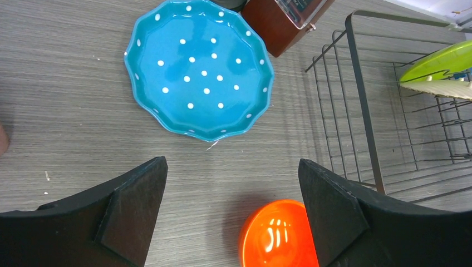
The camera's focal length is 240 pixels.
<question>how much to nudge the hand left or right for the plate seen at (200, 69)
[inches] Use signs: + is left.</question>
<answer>1.7</answer>
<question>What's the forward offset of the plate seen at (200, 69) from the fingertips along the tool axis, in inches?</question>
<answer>7.7</answer>
